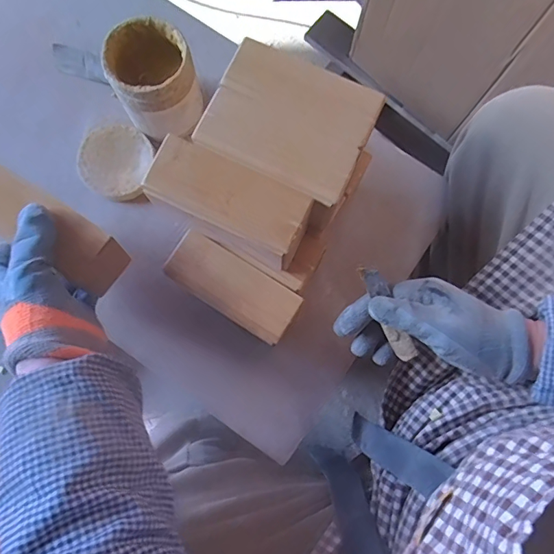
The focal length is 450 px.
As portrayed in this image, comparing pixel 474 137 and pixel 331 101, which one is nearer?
pixel 331 101

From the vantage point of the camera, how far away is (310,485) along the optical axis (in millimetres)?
427

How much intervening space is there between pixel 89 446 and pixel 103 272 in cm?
15.2

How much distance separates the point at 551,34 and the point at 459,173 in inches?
7.77

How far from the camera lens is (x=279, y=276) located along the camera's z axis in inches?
15.99

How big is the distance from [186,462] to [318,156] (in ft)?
1.149

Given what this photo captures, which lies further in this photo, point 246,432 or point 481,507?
point 246,432

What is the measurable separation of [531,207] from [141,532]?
0.414m

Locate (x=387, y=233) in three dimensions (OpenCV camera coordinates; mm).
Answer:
(123, -49, 497)

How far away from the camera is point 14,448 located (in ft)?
0.888

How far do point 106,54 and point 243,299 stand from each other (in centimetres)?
26.7

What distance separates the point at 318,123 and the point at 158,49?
0.200m

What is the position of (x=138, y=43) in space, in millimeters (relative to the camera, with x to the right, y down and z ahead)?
(-136, -229, 437)

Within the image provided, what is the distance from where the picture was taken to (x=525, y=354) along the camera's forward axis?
34.4cm

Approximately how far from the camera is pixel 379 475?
1.338 feet

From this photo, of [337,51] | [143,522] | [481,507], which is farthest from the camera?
[337,51]

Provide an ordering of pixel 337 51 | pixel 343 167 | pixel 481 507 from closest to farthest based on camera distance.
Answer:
pixel 481 507 → pixel 343 167 → pixel 337 51

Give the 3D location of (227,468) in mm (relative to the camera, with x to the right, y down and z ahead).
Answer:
(-47, 183, 425)

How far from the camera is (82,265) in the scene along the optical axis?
1.193 feet

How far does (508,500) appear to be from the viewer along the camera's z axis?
0.665 ft

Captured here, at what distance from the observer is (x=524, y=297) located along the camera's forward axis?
41.9 centimetres

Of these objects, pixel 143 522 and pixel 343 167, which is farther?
pixel 343 167

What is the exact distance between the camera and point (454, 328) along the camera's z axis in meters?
0.351
